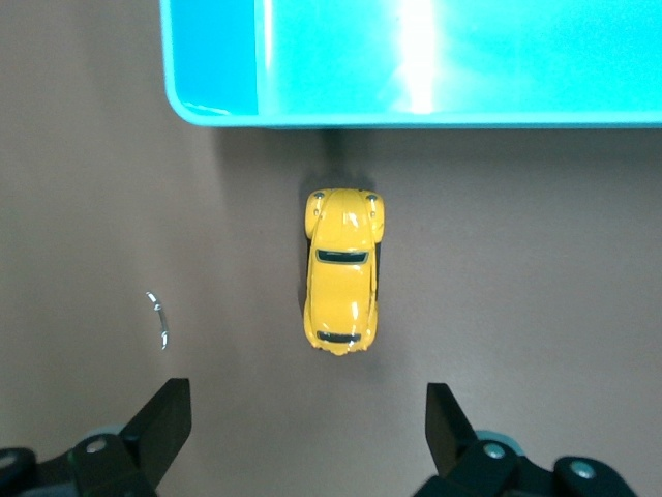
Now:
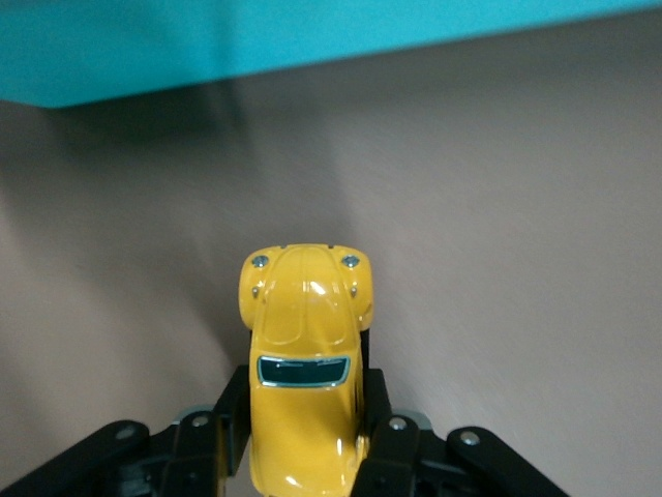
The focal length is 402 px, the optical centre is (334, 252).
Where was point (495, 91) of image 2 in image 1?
[554, 160]
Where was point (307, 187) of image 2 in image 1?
[416, 202]
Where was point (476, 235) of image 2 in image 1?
[521, 253]
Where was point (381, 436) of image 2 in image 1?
on the gripper
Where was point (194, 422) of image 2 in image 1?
on the gripper
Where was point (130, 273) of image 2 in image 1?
[291, 237]
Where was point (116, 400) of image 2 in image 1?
[263, 316]
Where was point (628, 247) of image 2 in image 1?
[625, 280]
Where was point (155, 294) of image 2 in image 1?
[304, 253]
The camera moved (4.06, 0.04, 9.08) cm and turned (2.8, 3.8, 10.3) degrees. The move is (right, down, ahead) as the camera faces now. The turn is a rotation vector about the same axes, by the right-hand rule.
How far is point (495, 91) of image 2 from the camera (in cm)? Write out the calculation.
Same point in image 1: (554, 160)
Lens distortion: small
Without the rotation = (554, 160) rotated by (-2.8, -3.8, -10.3) degrees = (501, 149)
Parallax in y = 149 - 91 = 58 px
Pixels from centre = 149 - 252 = -103 px
Depth = (focal length × move down - pixels from centre × move ahead) / parallax = (402 × 0.04 - (-103) × 9.08) / 58 = (16.08 - (-935.24)) / 58 = 951.32 / 58 = 16.4 cm
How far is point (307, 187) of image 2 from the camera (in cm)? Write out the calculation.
Same point in image 1: (416, 202)
Lens distortion: small
Without the rotation = (416, 202) rotated by (-2.8, -3.8, -10.3) degrees = (380, 211)
Parallax in x = 380 - 307 = 73 px
Pixels from centre = 380 - 334 = 46 px
Depth = (focal length × move right - pixels from centre × move ahead) / parallax = (402 × 4.06 - 46 × 9.08) / 73 = (1632.12 - 417.68) / 73 = 1214.44 / 73 = 16.6 cm
